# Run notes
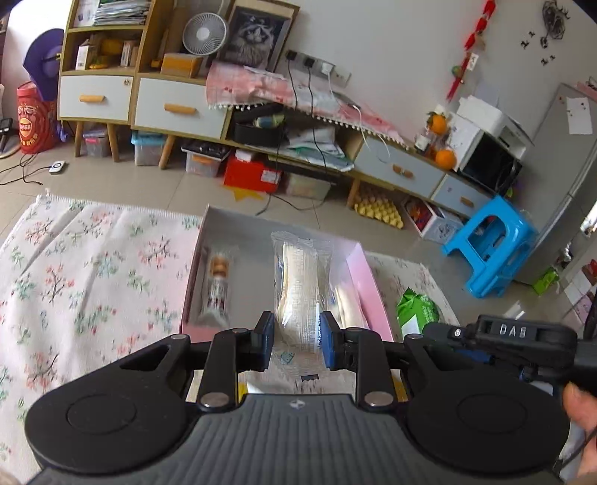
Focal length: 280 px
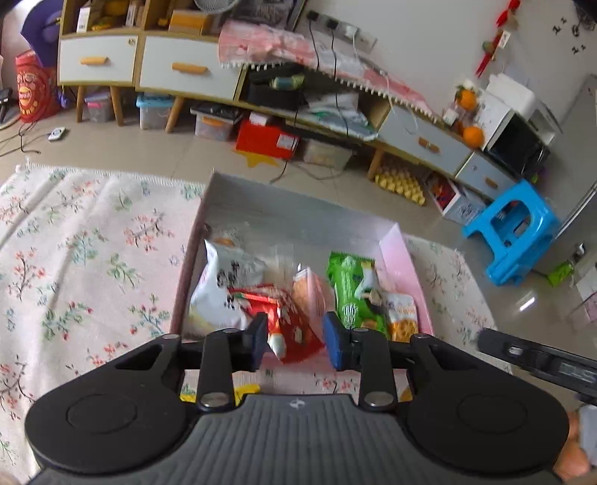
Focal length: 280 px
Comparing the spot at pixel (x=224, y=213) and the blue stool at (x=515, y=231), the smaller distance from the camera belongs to the spot at pixel (x=224, y=213).
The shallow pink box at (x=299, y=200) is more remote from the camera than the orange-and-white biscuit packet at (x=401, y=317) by 2.3 inches.
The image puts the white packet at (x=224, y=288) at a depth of 7.8 inches.
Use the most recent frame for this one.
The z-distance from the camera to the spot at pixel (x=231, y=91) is 31.3 inches.
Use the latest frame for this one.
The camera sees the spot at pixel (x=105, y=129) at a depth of 31.9 inches.
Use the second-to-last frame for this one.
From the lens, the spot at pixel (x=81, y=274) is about 10.2 inches away.
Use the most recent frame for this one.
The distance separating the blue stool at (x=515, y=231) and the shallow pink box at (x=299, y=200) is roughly 61.4 inches.
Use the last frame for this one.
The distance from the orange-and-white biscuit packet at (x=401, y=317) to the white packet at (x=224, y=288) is 6.9 inches.
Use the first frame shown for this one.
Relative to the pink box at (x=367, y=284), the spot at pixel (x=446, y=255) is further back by 37.0 inches.
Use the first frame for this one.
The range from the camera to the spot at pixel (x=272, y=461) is 1.6 inches.
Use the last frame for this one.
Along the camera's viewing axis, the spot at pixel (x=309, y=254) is 12.5 inches out.
